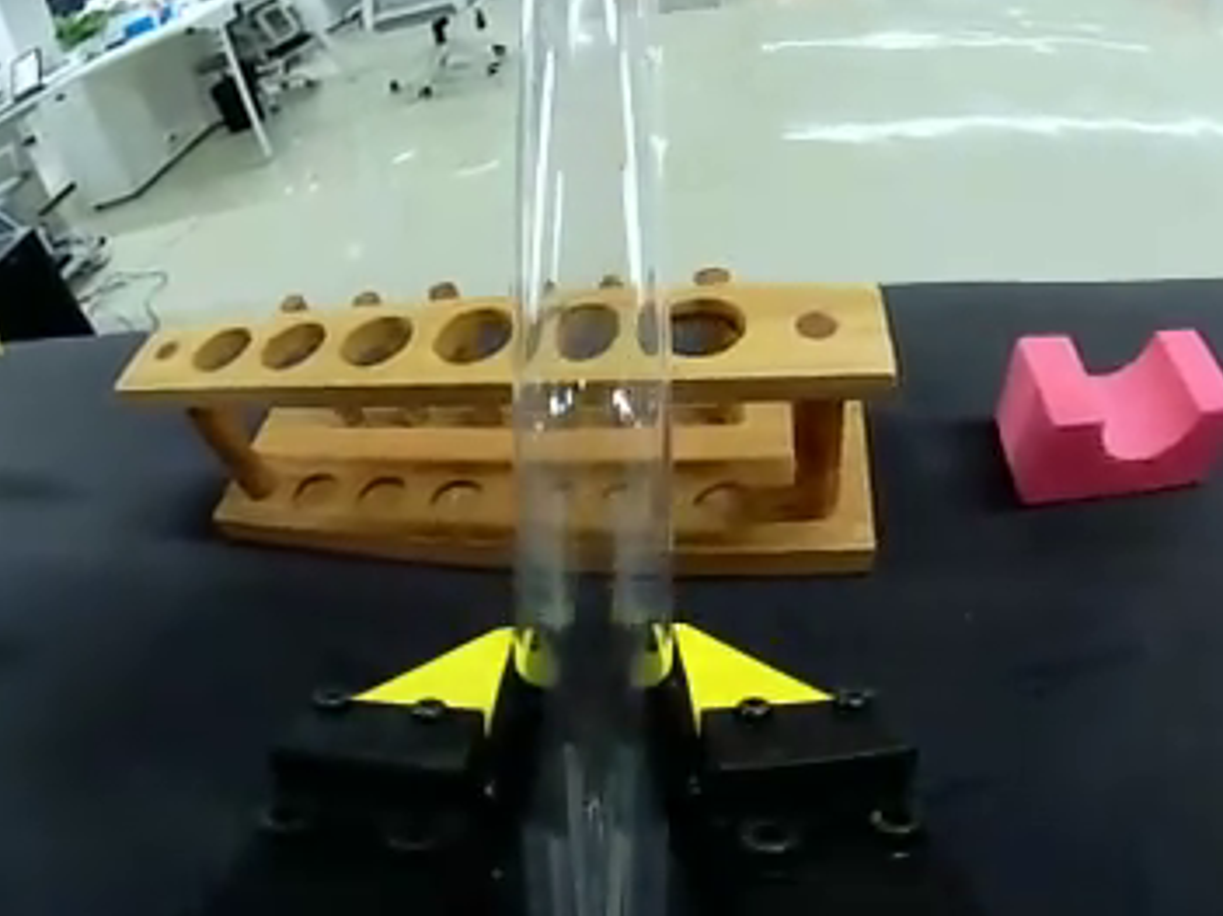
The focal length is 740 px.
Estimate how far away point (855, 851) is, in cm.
6.0
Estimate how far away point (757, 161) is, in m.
2.132
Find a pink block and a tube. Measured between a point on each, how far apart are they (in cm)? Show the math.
Pink block: pixel (1151, 426), depth ≈ 19.9 cm
Tube: pixel (594, 586), depth ≈ 9.3 cm
Gap in the image plane ≈ 18.3 cm
Depth gap = 19.9 - 9.3 = 10.6 cm
Distance = √(gap in the image plane² + depth gap²) = √(18.3² + 10.6²) = 21.1 cm
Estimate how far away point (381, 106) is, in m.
3.093
